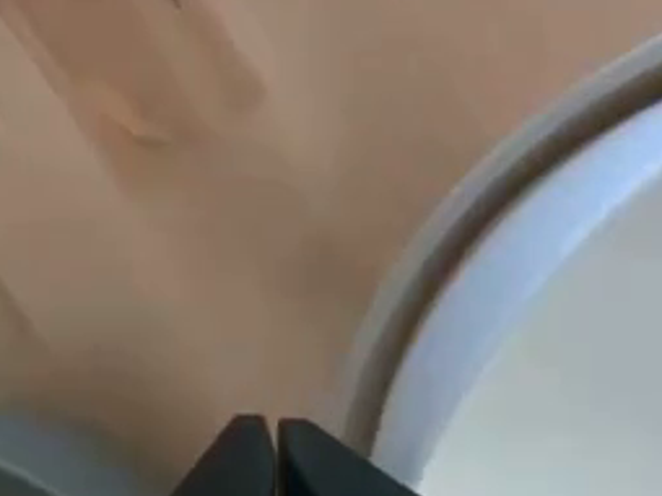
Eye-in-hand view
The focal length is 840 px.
the point at (x=92, y=375) depth from viewpoint (inches)	8.6
the point at (x=89, y=180) distance from lens (inches)	8.3
distance from camera to the point at (x=460, y=68) (inches)	7.9
